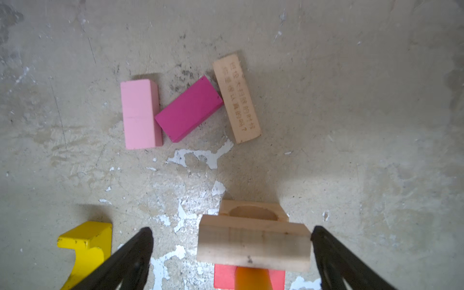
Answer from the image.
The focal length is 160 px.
I'd like to know the width of the pink bar at pixel (139,92). I need it in m. -> 0.032
